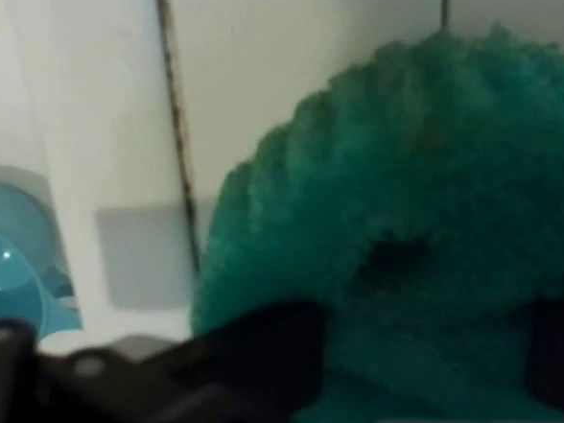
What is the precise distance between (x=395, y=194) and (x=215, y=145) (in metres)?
0.05

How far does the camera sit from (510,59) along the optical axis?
0.410 ft

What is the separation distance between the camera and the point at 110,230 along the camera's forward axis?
169 millimetres

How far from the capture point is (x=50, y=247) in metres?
0.36

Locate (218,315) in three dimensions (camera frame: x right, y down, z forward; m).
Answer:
(-0.012, 0.019, 0.133)

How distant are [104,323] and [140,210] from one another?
0.04m

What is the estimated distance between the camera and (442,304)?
128mm

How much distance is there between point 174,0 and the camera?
144 millimetres

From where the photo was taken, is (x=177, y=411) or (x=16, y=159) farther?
(x=16, y=159)

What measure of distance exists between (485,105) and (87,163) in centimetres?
9.1

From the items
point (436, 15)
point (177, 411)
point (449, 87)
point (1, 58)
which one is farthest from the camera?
point (1, 58)

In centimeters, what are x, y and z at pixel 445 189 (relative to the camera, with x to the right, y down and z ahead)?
(2.7, -0.4, 11.6)

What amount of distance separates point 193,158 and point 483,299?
0.07m

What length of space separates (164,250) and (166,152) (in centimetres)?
2.6

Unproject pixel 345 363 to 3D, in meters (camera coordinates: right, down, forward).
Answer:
(0.011, 0.027, 0.126)

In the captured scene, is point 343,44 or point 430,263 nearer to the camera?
point 430,263

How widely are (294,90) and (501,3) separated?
0.149 ft

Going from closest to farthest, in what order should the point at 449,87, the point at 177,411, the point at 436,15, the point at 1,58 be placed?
the point at 177,411 < the point at 449,87 < the point at 436,15 < the point at 1,58

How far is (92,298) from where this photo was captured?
17.8 centimetres

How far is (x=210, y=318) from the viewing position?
13.4 cm

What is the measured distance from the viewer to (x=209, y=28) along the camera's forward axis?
0.15m

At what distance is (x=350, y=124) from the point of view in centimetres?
12.2

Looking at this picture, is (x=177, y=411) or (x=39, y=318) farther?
(x=39, y=318)
